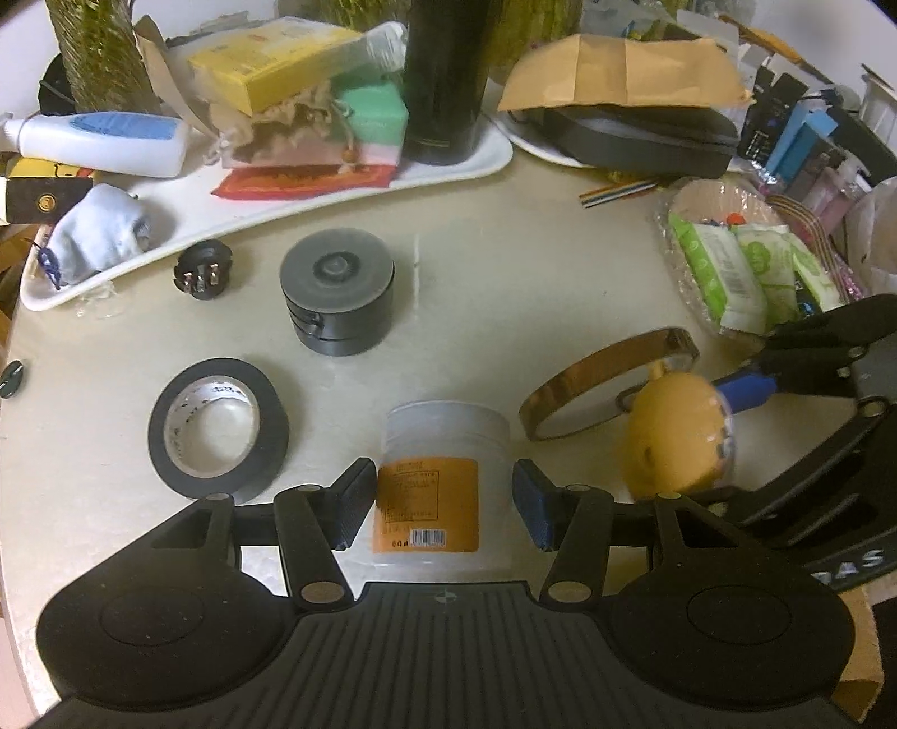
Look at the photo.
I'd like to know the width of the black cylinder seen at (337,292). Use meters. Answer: 0.054 meters
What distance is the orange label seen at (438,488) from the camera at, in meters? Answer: 0.130 meters
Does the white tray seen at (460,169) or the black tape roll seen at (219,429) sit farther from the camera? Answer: the white tray
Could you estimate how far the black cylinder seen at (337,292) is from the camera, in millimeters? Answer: 191 millimeters
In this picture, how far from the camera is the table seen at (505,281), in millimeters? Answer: 259 millimeters
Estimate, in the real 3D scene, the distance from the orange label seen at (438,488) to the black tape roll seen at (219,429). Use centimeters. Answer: 12.8 centimeters
